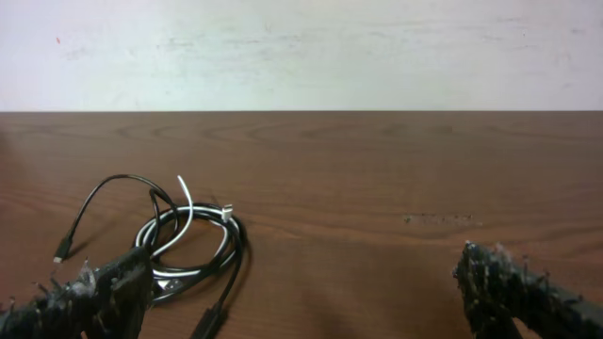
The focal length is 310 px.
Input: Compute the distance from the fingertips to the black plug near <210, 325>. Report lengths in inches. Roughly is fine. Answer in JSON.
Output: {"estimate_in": 8}
